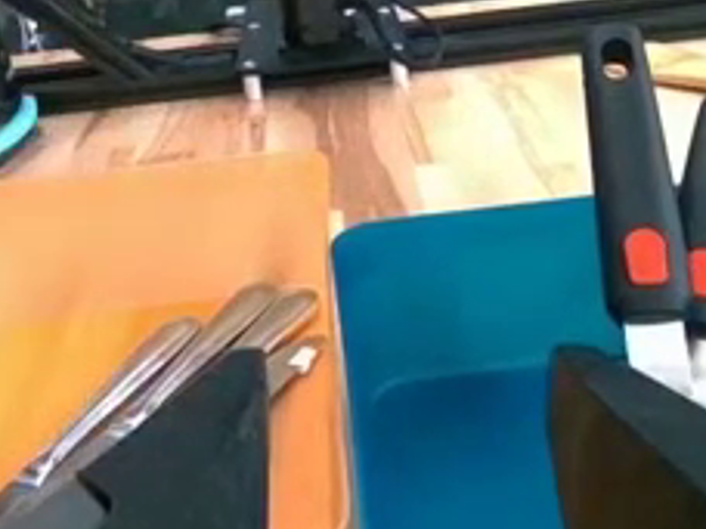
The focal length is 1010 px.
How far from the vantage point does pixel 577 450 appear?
9.8 cm

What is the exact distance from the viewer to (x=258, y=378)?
0.099m

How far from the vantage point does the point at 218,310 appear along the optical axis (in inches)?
17.63

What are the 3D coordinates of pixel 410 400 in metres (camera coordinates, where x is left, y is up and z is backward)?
(-0.022, -0.052, -0.391)

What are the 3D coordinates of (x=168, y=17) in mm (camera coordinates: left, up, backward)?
(212, 285, -1144)

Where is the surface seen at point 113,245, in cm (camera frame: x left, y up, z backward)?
(10.6, 0.8, -44.3)

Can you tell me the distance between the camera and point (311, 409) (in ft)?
1.262

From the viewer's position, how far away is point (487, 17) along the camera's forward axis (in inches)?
31.90

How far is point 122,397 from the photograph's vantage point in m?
0.373

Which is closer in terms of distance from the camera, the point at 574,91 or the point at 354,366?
the point at 354,366

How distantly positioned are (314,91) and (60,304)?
327 mm

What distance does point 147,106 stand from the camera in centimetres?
74.2

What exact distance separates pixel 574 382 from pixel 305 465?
0.269 meters

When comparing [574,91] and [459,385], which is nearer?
[459,385]

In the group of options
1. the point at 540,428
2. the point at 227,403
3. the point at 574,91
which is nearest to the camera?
the point at 227,403

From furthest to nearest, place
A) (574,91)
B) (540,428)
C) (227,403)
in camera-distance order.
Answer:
(574,91) → (540,428) → (227,403)

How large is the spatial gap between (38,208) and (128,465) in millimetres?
377

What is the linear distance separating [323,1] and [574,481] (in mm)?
662

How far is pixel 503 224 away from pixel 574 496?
27.6 cm

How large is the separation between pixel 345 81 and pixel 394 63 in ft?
0.129

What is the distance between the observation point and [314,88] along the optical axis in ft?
2.420

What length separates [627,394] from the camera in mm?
94
